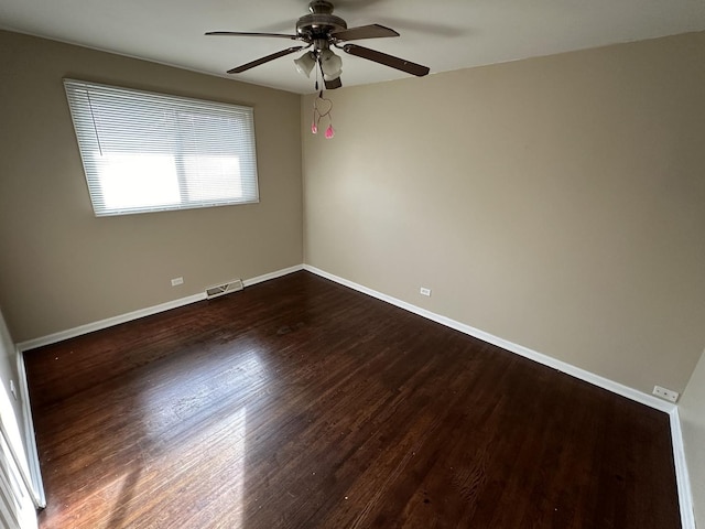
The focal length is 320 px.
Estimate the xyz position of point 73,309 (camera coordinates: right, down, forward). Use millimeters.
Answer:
(-2555, 408, 2891)

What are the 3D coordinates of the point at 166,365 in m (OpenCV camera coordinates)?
(-1.53, 0.83, 2.61)

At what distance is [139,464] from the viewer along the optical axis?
5.83 feet

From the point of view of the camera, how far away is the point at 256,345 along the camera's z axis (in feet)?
9.57

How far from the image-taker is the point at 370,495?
1.65 metres

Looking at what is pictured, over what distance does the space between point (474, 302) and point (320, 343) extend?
156cm

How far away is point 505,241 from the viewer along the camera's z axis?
2795 millimetres

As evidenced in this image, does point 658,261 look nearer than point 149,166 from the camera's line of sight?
Yes

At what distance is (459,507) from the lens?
161 centimetres

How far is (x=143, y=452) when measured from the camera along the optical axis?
6.07ft

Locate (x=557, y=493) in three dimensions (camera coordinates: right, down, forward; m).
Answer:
(1.10, 1.22, 1.69)

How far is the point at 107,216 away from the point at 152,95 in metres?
1.19

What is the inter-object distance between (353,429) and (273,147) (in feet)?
11.1

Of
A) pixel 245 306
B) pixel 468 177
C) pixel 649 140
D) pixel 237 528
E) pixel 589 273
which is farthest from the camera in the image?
pixel 245 306

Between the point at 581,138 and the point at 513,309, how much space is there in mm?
1455

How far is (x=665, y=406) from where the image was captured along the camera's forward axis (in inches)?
89.0

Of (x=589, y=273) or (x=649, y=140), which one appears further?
(x=589, y=273)

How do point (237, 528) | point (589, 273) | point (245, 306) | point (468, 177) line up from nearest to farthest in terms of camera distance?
point (237, 528), point (589, 273), point (468, 177), point (245, 306)

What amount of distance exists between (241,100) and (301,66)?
2.16 meters

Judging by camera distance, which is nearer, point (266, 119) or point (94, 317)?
point (94, 317)

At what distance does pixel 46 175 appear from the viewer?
2557mm

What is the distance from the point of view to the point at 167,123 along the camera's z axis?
3.07m

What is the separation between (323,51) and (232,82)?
2225 millimetres
